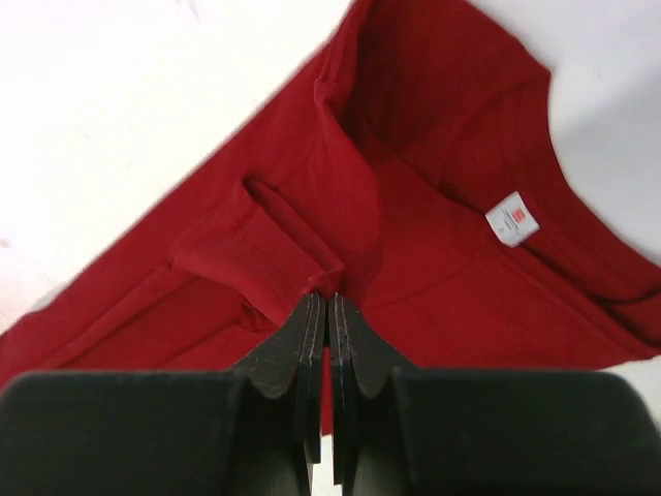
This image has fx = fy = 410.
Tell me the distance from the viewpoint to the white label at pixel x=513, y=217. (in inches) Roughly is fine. 10 inches, roughly.
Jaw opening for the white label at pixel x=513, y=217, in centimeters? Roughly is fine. Just about 2 centimeters.
